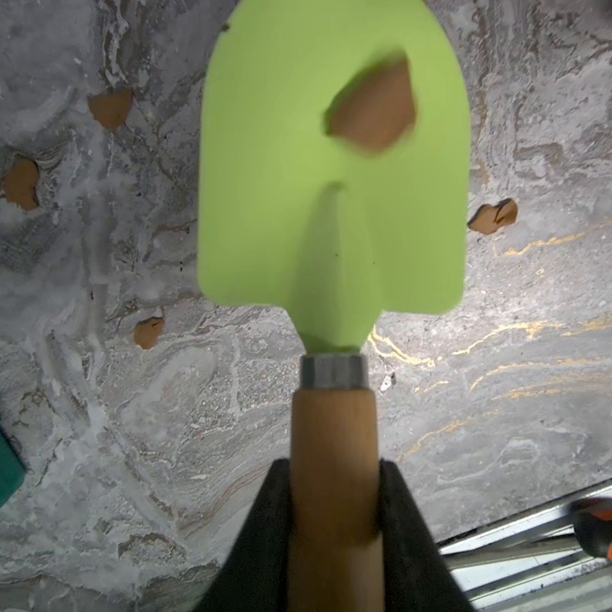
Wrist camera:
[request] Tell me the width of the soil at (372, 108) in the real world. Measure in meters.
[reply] About 0.024 meters
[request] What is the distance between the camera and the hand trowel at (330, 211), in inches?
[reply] About 3.6 inches
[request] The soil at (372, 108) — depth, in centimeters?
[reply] About 9.1 centimeters
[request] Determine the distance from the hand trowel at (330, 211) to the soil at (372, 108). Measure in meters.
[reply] About 0.028 meters
